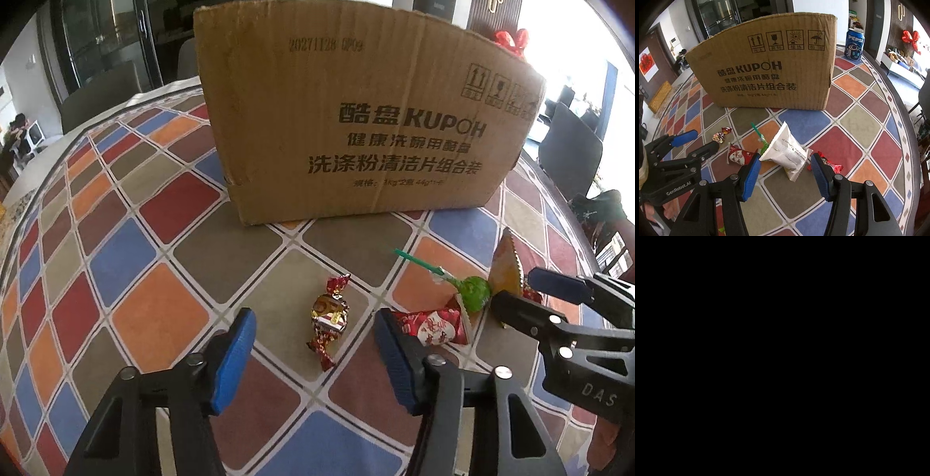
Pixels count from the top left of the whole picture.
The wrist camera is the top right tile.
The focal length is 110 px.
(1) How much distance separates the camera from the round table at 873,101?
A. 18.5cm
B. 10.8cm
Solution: A
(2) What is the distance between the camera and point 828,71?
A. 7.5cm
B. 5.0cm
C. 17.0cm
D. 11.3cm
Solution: D
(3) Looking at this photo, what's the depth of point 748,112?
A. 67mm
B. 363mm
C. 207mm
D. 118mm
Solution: C
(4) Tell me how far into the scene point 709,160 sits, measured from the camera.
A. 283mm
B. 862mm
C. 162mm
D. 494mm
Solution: C
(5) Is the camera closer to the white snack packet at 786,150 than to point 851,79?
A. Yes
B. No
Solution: A
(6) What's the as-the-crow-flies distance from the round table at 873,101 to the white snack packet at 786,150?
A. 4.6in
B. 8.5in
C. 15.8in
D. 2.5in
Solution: B
